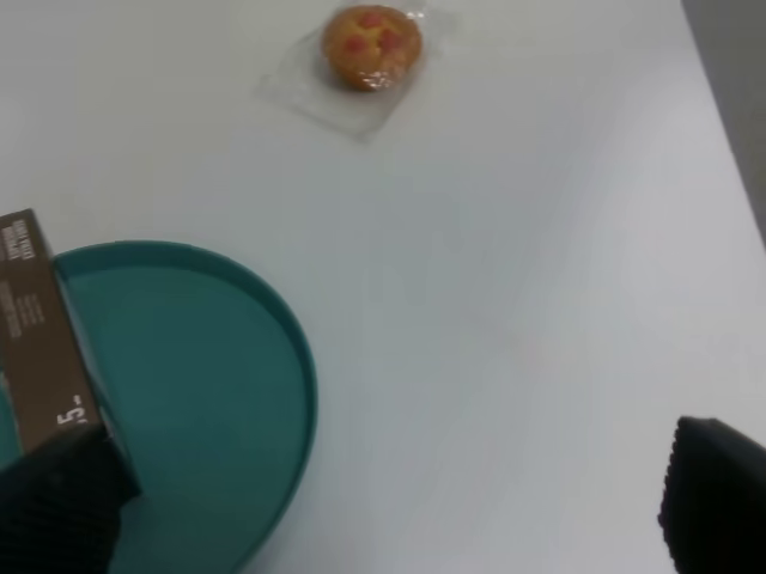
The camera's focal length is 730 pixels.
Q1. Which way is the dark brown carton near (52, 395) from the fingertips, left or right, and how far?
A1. For the dark brown carton near (52, 395): 0.144 m to the left.

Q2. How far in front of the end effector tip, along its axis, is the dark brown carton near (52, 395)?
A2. 0.187 m or so.

